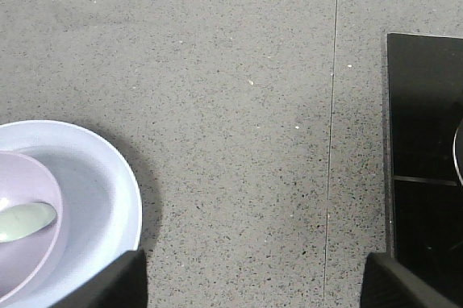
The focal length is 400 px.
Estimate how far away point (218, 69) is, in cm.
46.0
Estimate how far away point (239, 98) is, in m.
0.44
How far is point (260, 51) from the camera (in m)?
0.47
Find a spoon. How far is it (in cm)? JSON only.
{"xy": [22, 219], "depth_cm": 33.7}
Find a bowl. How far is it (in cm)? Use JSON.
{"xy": [29, 258], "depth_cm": 34.7}
